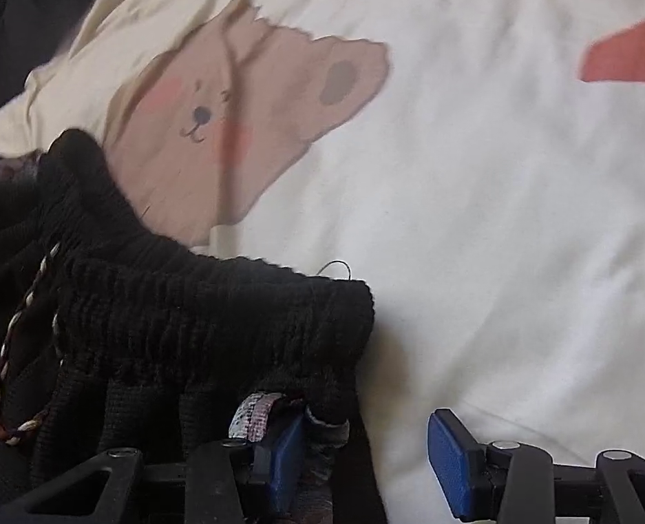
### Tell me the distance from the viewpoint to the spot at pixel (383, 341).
17.3 centimetres

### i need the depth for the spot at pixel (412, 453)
14.7 centimetres

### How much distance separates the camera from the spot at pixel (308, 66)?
27.9 centimetres

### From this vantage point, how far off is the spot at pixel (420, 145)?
21.3 centimetres

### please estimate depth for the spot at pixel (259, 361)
14.2 centimetres

